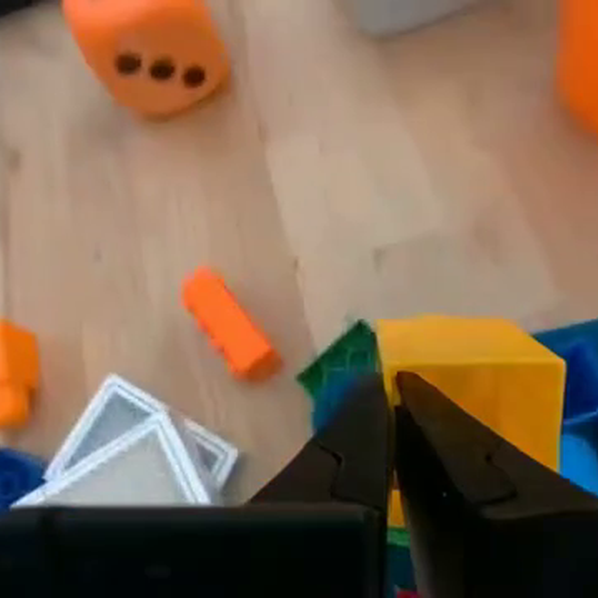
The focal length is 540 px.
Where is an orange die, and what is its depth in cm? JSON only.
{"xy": [151, 47], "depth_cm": 32.5}
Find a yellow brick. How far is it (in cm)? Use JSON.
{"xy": [475, 356], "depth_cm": 10.5}
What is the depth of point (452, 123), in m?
0.338
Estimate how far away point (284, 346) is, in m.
0.307
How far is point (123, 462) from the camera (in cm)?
26.0
